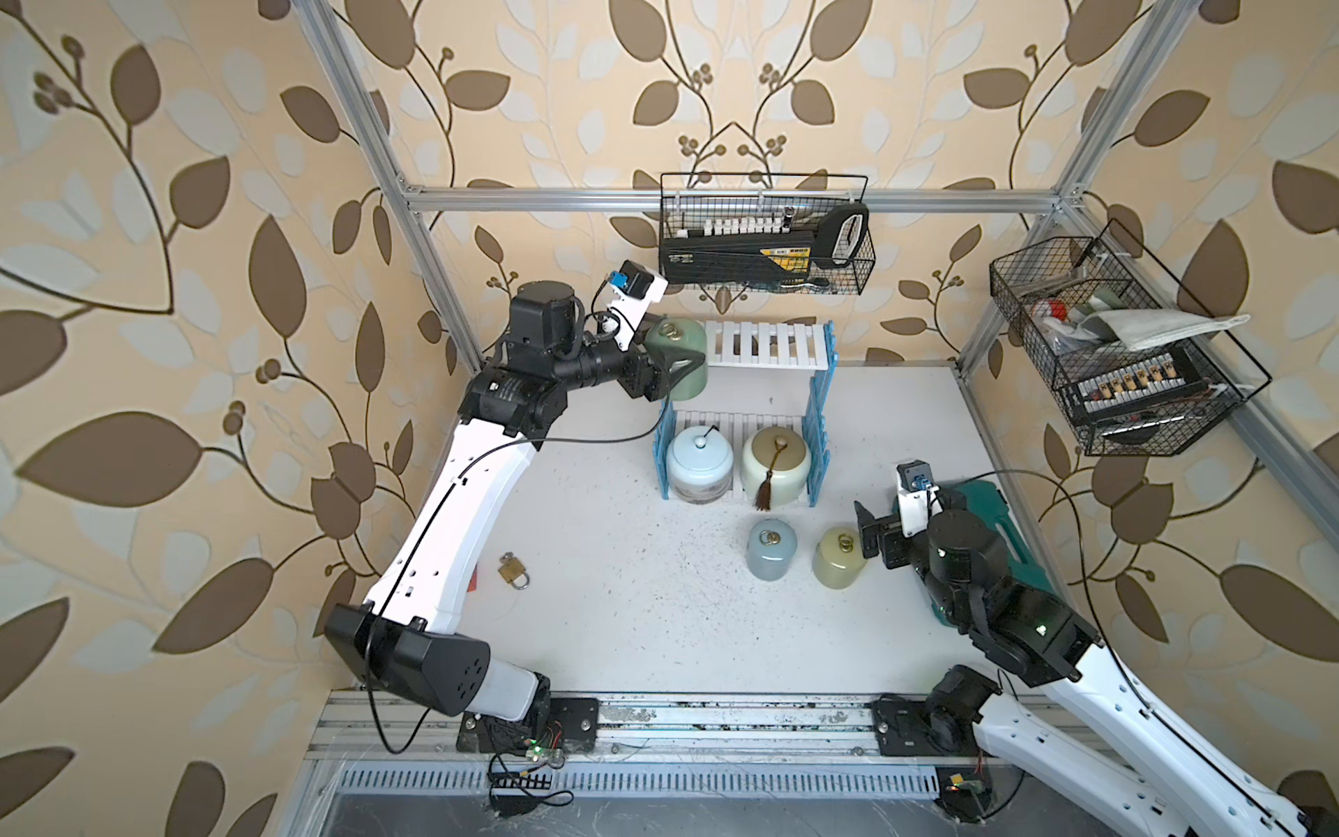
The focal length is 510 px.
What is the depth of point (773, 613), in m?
0.865
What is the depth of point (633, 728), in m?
0.765
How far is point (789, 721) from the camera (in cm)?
76.1
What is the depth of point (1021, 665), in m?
0.483
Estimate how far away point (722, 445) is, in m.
0.917
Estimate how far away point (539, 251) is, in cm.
103.4
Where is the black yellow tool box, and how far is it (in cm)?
(721, 257), 84.3 cm
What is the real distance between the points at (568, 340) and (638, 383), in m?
0.095
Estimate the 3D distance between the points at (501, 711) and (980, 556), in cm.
54.9
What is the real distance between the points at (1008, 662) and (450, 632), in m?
0.514
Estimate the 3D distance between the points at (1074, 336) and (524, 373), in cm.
78.1
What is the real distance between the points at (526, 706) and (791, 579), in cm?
47.0
